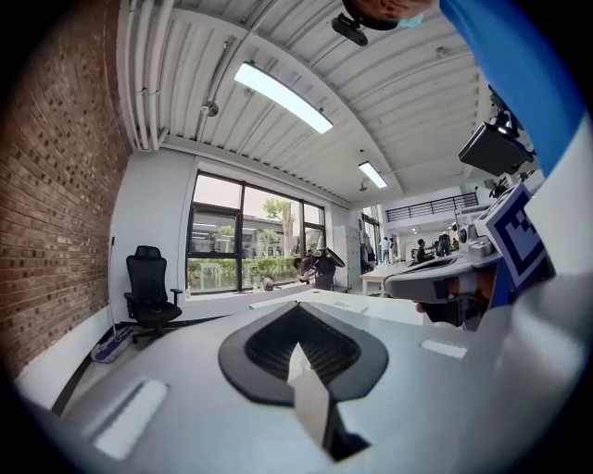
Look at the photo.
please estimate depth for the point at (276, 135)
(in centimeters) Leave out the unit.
191.1
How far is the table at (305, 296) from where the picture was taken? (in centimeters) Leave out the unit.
93.0
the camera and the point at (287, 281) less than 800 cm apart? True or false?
true
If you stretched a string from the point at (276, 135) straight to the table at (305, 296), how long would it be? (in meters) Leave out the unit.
2.253
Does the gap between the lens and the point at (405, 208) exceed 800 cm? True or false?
false
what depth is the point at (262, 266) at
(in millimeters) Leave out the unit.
2877
